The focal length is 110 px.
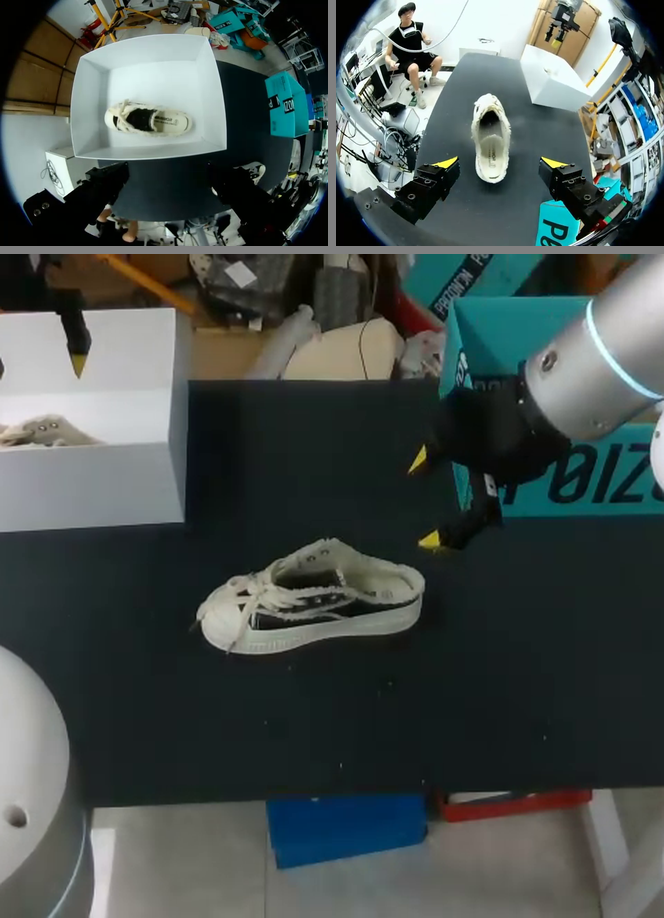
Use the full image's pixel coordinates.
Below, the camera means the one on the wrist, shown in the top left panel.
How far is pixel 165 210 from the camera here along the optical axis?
0.347 metres

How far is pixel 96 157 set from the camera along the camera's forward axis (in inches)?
8.41

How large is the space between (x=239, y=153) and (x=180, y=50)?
424mm

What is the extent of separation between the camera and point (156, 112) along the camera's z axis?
0.910 ft

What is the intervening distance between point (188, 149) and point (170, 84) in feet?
0.697

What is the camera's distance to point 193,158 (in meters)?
0.345

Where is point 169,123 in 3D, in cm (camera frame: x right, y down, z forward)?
(0.6, -0.9, 31.5)

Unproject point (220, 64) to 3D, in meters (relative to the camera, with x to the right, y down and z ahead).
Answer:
(0.212, -0.245, 0.343)

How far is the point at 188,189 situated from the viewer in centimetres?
34.6

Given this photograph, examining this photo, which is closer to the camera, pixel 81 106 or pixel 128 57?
pixel 81 106

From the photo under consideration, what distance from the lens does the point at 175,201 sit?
1.138ft

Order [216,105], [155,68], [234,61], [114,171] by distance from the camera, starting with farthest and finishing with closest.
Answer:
[234,61] → [155,68] → [216,105] → [114,171]

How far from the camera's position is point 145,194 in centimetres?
34.5

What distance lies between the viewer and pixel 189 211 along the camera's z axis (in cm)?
34.8

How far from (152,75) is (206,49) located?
195mm

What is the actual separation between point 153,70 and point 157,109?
0.154 m

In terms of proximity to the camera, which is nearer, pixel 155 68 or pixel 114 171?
pixel 114 171
